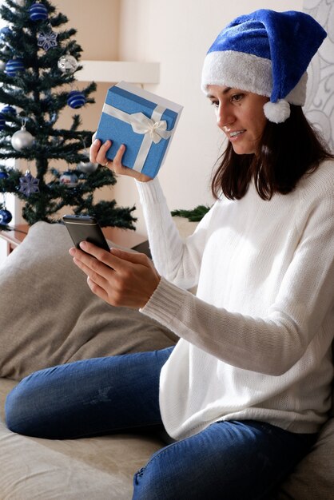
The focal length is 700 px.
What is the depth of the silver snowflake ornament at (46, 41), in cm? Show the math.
Endpoints: (37, 41), (57, 41)
True span ~ 7.3 cm
Span in pixels = 57 - 37 = 20 px
Distance from the camera = focal length * true span / span in pixels = 700 * 7.3 / 20 = 255.5 cm
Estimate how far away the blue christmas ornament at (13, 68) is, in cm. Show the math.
Endpoints: (4, 67), (23, 67)
True span ~ 7.0 cm
Span in pixels = 23 - 4 = 19 px
Distance from the camera = focal length * true span / span in pixels = 700 * 7.0 / 19 = 257.9 cm
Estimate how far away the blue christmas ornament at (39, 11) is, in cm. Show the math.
Endpoints: (38, 2), (38, 21)
True span ~ 6.7 cm
Span in pixels = 21 - 2 = 19 px
Distance from the camera = focal length * true span / span in pixels = 700 * 6.7 / 19 = 246.8 cm
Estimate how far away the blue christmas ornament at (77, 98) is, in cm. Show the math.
Endpoints: (67, 100), (86, 100)
True span ~ 7.2 cm
Span in pixels = 86 - 67 = 19 px
Distance from the camera = focal length * true span / span in pixels = 700 * 7.2 / 19 = 265.3 cm
